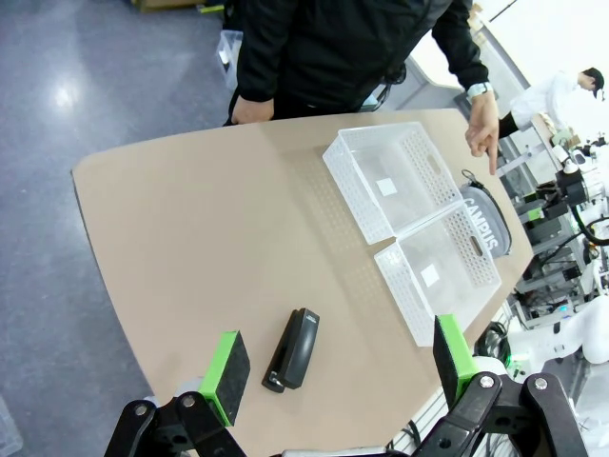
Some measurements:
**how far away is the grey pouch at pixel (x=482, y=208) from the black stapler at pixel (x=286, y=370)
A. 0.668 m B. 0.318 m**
A

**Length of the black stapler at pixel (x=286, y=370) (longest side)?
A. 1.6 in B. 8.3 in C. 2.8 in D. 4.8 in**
D

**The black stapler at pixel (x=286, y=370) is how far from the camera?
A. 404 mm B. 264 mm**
A

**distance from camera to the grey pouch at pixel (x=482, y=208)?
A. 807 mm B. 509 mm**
A

